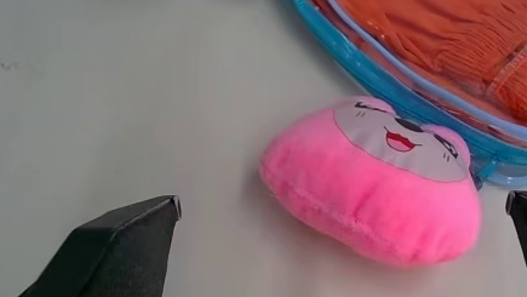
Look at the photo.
Consider the small pink plush toy. Is the orange cloth at (463, 7) to its right or its left in the image?
Answer: Right
For moving the small pink plush toy to the orange cloth at (463, 7), state the direction in the image: up or down.
Answer: Up
Does the orange cloth at (463, 7) have to move farther from or closer to the camera to get to the small pink plush toy?
Answer: Closer
